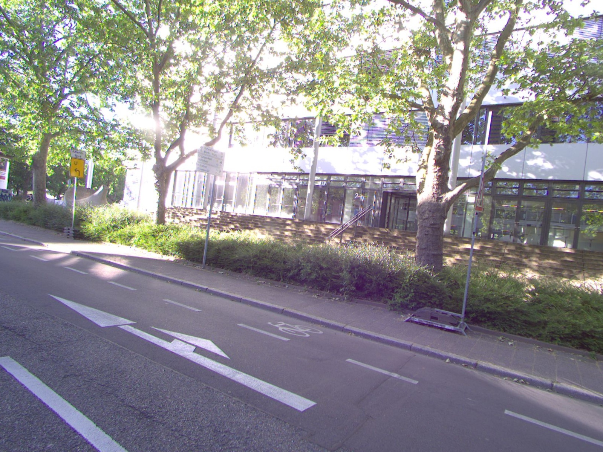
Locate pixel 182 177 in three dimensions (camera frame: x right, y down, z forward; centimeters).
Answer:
(-1069, -423, 3409)

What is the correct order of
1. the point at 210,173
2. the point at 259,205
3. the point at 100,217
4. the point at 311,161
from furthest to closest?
the point at 259,205, the point at 311,161, the point at 100,217, the point at 210,173

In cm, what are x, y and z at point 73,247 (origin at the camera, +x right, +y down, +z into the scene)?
(-789, 71, 1319)

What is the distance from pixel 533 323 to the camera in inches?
278

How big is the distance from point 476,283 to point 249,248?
679 cm

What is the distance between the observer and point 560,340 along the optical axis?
6.46 m

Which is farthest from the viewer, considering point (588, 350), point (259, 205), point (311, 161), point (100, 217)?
point (259, 205)

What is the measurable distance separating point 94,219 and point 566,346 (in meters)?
16.0

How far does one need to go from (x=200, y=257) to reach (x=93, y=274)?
3.36m

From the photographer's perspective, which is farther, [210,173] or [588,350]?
[210,173]

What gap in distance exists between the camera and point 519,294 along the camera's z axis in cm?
775

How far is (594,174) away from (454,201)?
504 inches

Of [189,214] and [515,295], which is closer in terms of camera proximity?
[515,295]

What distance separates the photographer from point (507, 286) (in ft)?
25.5

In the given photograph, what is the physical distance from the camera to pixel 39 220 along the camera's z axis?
58.4ft

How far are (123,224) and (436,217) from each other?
12312mm

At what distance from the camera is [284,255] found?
10843 mm

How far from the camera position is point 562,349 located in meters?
6.40

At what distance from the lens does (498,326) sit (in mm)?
7223

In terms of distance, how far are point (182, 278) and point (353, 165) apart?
15940 mm

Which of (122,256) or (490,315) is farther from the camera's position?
(122,256)

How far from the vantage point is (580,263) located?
12.6 m

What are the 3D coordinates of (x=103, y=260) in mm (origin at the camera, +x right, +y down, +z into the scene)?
(-5831, 973, 11197)
